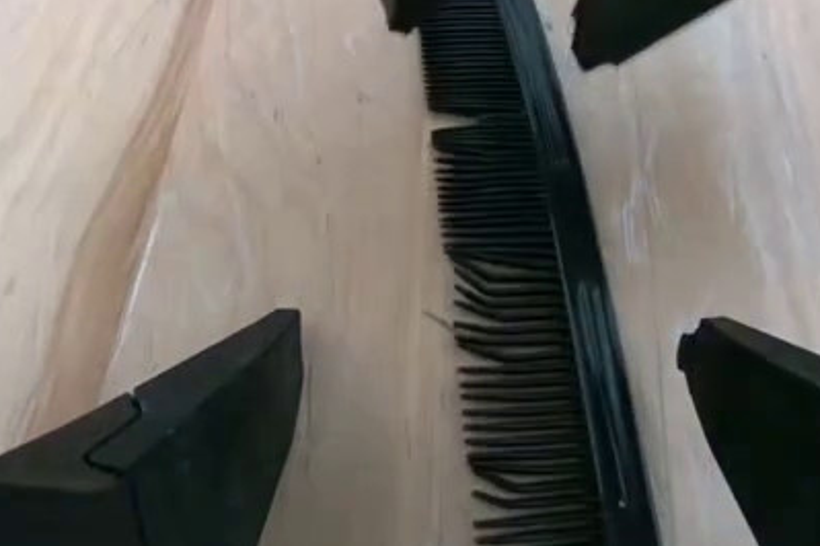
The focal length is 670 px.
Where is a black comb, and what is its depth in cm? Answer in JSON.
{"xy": [570, 538], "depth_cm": 10.6}
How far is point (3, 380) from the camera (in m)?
0.108
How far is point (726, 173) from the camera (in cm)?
13.0
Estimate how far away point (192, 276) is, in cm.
11.7
